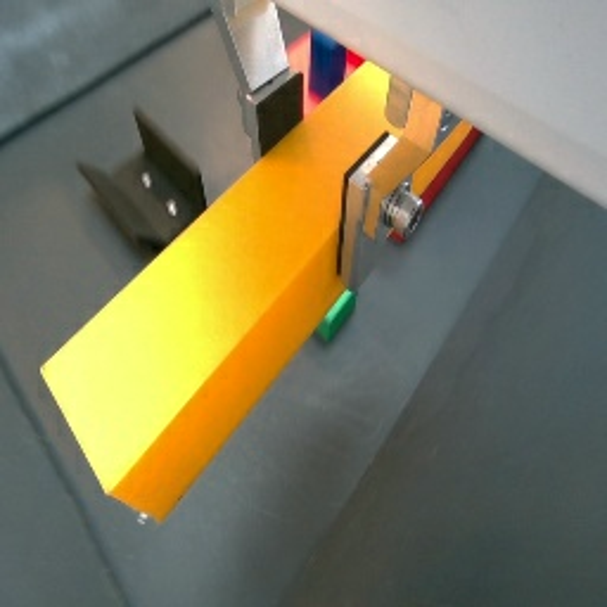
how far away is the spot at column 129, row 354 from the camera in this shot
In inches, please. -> 4.4
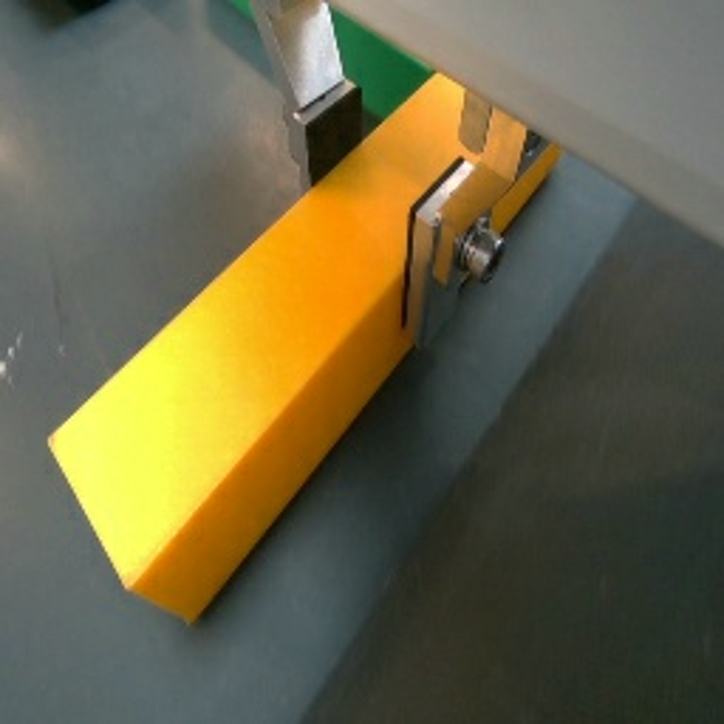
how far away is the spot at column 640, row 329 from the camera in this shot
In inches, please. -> 4.9
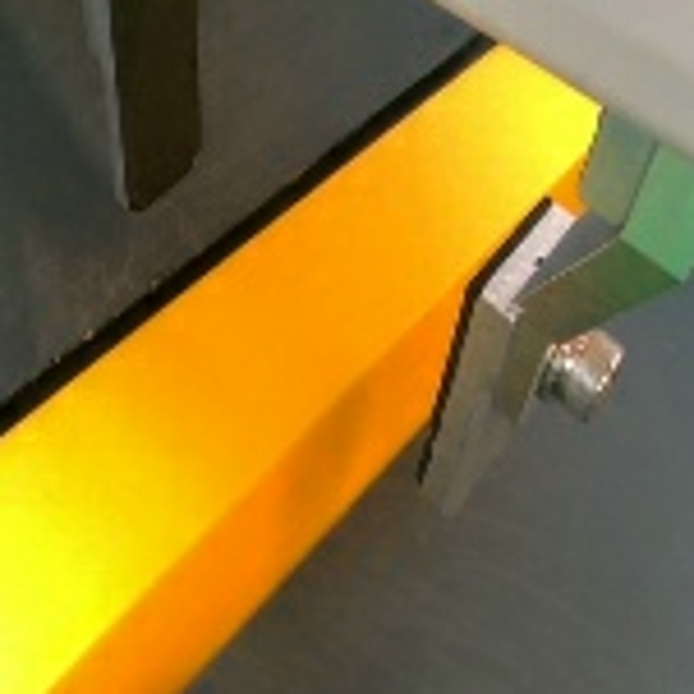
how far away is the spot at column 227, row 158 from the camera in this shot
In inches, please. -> 8.1
